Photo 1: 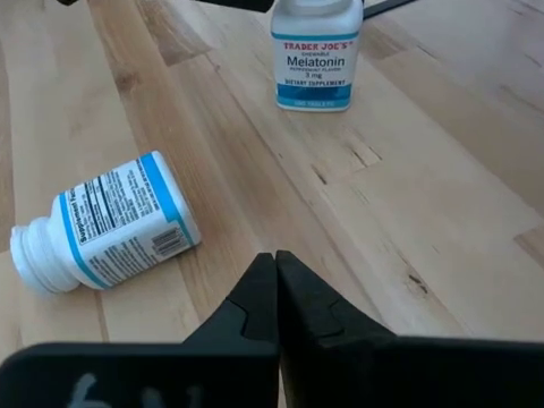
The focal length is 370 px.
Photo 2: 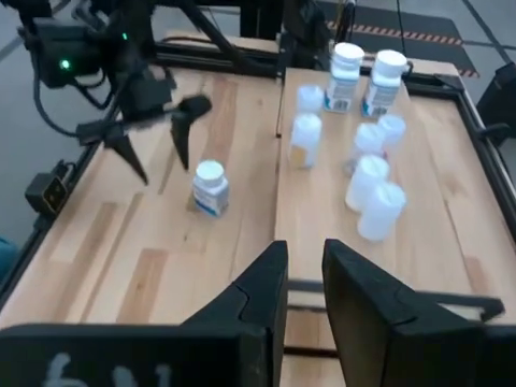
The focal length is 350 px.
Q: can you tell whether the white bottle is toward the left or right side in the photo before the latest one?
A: Left
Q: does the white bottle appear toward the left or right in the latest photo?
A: Right
